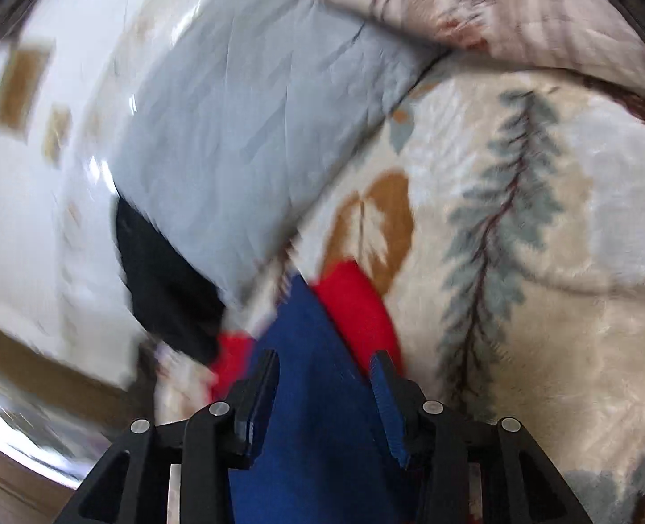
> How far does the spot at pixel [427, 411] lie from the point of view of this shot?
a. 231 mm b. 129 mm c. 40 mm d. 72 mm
d
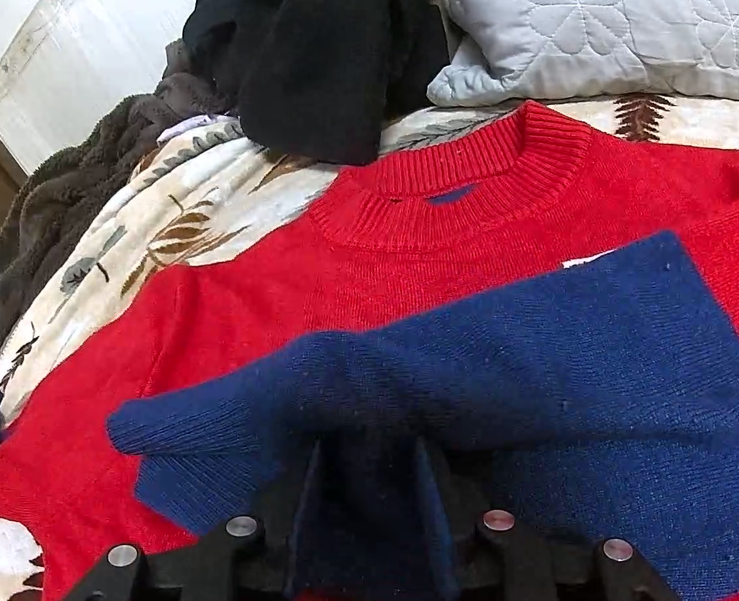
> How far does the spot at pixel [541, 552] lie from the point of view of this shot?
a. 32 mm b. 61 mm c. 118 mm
b
